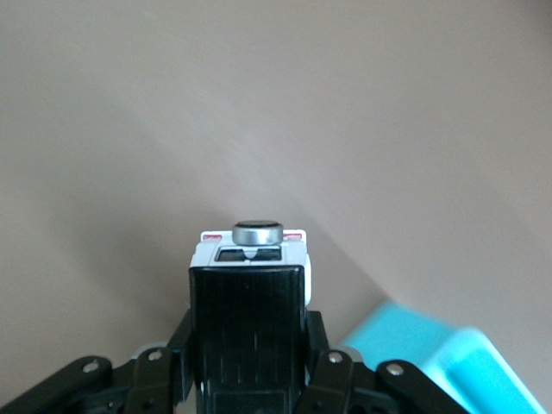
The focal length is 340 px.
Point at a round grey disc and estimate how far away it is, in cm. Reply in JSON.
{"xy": [258, 232], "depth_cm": 13.1}
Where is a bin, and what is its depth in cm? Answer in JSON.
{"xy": [448, 362], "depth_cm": 20.0}
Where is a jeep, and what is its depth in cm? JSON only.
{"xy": [207, 253], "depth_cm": 12.9}
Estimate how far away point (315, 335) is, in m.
0.131
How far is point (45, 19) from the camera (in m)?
0.249
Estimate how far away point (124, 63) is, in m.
0.259
